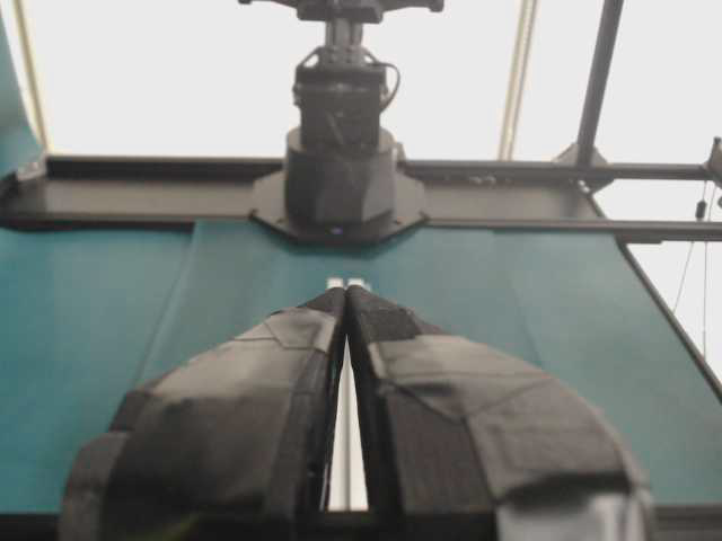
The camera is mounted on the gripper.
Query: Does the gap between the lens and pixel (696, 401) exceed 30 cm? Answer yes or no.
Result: Yes
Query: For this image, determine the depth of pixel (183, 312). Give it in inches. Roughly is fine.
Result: 23 in
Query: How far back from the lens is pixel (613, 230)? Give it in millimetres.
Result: 768 mm
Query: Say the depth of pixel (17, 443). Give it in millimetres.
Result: 462 mm
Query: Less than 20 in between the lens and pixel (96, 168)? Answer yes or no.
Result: No
